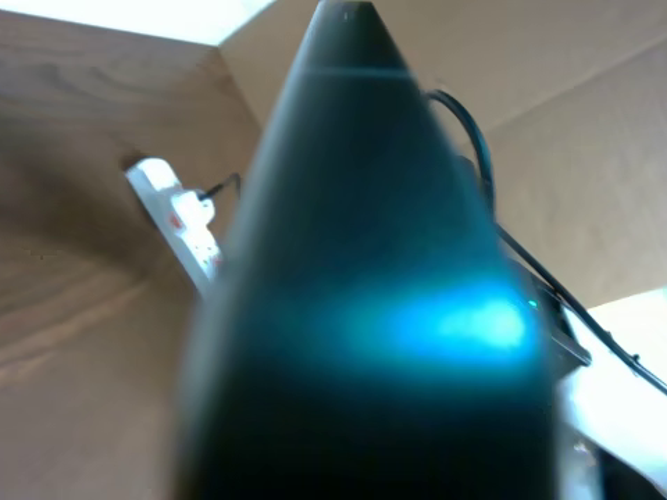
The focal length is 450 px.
Query: Please compare the point at (160, 75) and the point at (167, 254) and say which is nearer to the camera. Reply in plain English.
Result: The point at (167, 254) is closest.
Query: Please compare the point at (520, 215) and the point at (575, 346) and say which is nearer to the camera. Reply in plain English.
Result: The point at (575, 346) is closest.
Query: Please compare the point at (9, 52) and the point at (173, 168) and say which is nearer to the camera. Reply in plain English.
Result: The point at (9, 52) is closest.
Query: How far do you reckon the point at (167, 254) is from the point at (173, 168)? Reply in plain English.
Result: Roughly 14.7 centimetres in a straight line.
Query: Given 30 centimetres, is the point at (484, 68) nearer the camera than that?
Result: No.
Query: Quick check: how far is the point at (9, 52) from the point at (575, 346)? Reply in plain English.
Result: I'd say 60.6 centimetres.
Query: Could you work out the distance between the point at (160, 75) and the point at (520, 215)? Reply in plain English.
Result: Around 68.7 centimetres.
